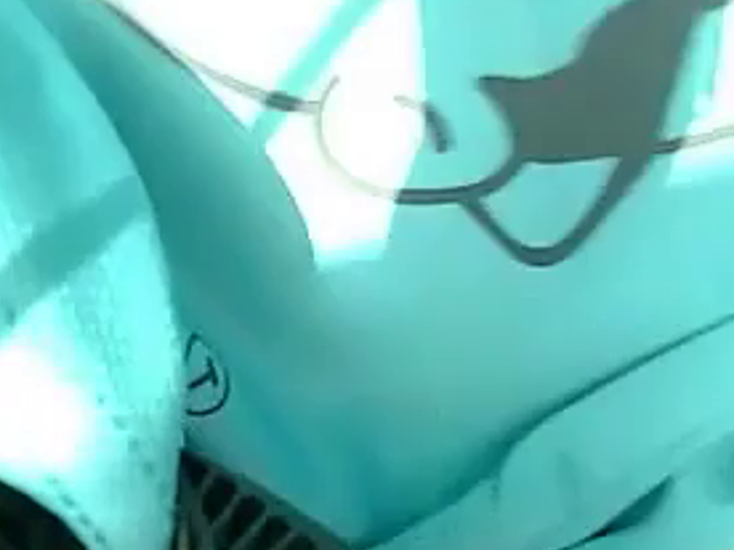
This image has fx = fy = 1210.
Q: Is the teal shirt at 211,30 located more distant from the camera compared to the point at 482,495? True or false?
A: false
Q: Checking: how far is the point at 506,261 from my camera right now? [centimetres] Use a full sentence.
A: The camera sees the point at 506,261 at a depth of 16.5 centimetres.
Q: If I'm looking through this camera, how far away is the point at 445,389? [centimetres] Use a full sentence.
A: The point at 445,389 sits 17.4 centimetres from the camera.
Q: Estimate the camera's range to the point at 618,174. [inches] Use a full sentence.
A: The point at 618,174 appears at a camera distance of 6.4 inches.
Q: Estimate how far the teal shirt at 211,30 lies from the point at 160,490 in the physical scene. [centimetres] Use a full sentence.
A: Measured point to point, the point at 160,490 and the teal shirt at 211,30 are 5.3 centimetres apart.
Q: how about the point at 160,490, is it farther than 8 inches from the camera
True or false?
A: false
